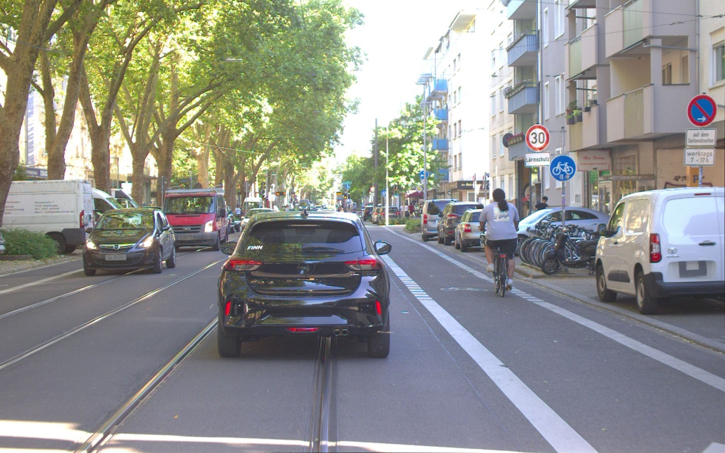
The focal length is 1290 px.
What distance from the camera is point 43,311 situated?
18221 mm

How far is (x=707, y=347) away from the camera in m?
14.6

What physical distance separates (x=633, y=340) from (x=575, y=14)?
150 feet

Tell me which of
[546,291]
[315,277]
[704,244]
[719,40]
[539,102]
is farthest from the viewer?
[539,102]

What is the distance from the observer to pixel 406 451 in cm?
801

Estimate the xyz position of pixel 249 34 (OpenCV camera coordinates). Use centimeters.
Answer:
(-534, -894, 6229)

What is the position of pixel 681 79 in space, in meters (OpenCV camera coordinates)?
(10.25, -4.51, 41.30)

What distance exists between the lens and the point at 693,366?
12591mm

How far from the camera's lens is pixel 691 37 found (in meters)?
38.9

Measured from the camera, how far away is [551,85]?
66.7 m

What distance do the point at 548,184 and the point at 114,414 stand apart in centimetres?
5864

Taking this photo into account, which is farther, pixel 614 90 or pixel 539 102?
pixel 539 102

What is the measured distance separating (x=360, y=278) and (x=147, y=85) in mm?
63532

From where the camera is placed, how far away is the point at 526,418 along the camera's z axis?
9440 millimetres

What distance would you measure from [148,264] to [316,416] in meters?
19.7

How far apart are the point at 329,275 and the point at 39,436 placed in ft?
13.3

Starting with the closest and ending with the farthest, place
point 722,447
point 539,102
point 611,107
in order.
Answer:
1. point 722,447
2. point 611,107
3. point 539,102

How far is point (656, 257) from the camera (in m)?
18.2

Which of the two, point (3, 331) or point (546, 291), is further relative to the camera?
point (546, 291)

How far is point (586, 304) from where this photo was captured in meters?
20.5

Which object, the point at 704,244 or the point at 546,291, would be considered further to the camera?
the point at 546,291

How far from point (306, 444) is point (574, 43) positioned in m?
52.0

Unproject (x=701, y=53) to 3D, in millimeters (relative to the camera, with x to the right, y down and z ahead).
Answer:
(9814, -4822, 37226)
